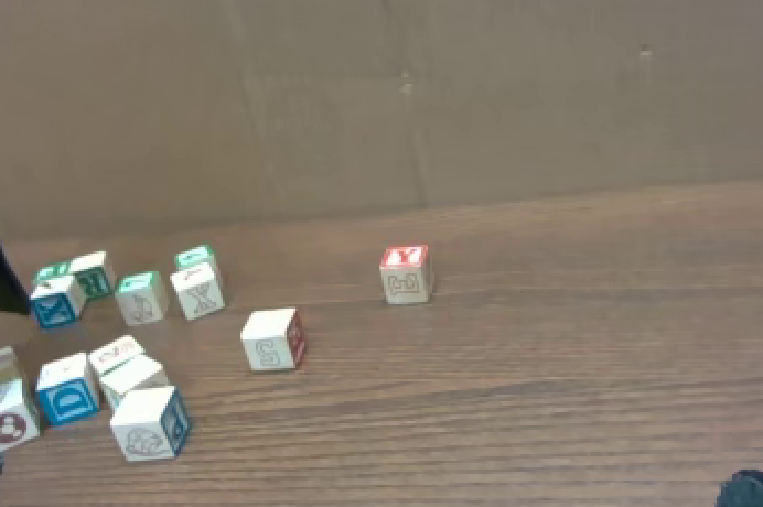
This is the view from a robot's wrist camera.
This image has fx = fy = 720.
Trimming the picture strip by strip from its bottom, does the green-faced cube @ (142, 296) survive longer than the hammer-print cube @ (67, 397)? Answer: Yes.
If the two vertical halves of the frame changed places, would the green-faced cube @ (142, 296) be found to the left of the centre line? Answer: No.
